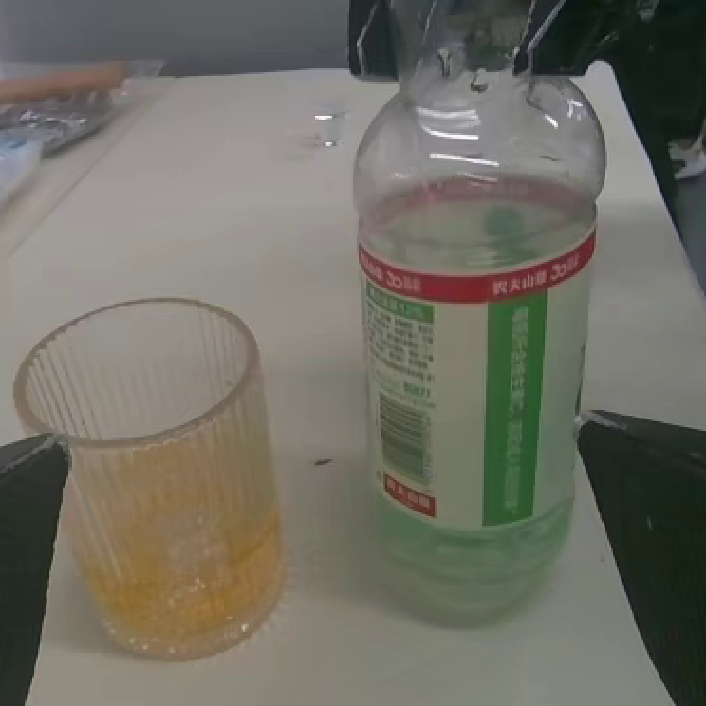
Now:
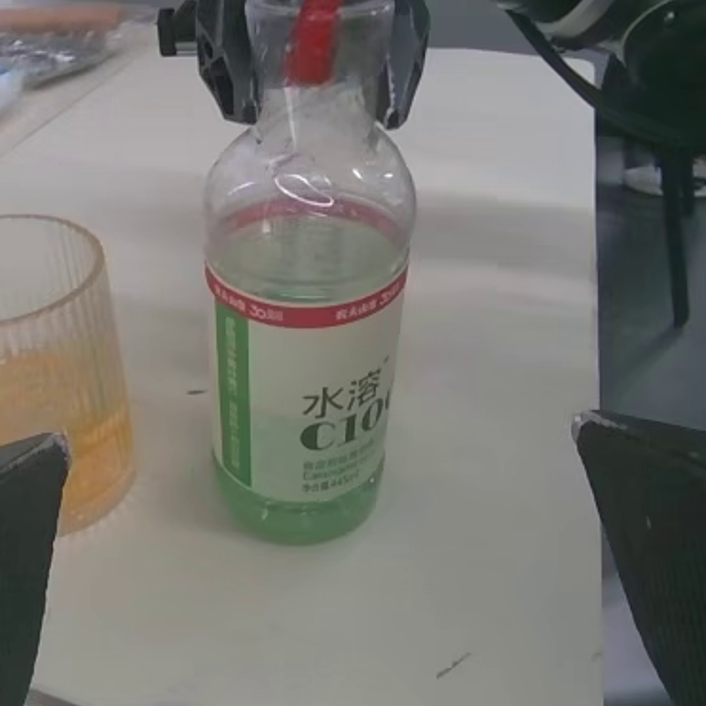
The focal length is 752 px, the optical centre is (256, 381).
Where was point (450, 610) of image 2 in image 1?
hidden
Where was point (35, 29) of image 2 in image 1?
[36, 97]
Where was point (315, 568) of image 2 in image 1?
[520, 648]
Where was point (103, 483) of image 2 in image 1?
[264, 582]
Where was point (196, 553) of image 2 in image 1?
[382, 648]
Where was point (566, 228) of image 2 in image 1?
[647, 234]
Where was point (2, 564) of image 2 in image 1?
on the gripper
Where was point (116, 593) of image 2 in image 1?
out of view
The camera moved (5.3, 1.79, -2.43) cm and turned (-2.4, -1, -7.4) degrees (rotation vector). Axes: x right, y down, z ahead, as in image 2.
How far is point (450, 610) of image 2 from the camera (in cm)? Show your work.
Match in image 1: hidden, so can't triangulate
Estimated depth ~ 23.5 cm
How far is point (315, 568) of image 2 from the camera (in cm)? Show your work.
Match in image 1: (520, 648)
Lens distortion: small
Corrected for the turn = (520, 648) rotated by (2.4, 1, 7.4) degrees = (496, 647)
Disparity in x = 496 - 315 = 181 px
Pixels from centre = 496 - 256 = 240 px
Depth = (focal length * move right - pixels from centre * move ahead) / disparity = (752 * 5.3 - 240 * (-2.43)) / 181 = (3985.6 - (-583.2)) / 181 = 4568.8 / 181 = 25.2 cm
